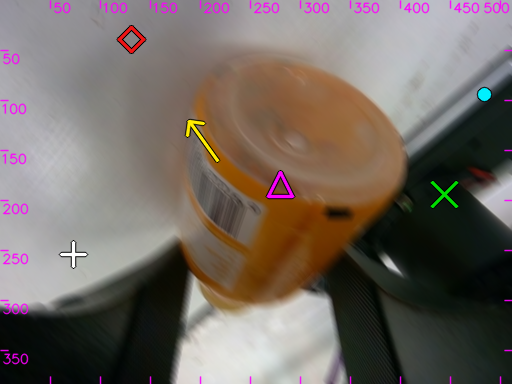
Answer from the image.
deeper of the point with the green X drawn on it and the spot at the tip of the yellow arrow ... The point with the green X drawn on it.
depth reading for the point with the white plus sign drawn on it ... 14.8 centimetres.
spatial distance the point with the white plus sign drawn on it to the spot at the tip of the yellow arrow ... 8.8 centimetres.
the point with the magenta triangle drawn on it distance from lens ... 7.4 centimetres.
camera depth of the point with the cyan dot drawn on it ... 16.9 centimetres.
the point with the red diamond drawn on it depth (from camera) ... 9.4 centimetres.
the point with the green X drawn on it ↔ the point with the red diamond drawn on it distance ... 17.2 centimetres.
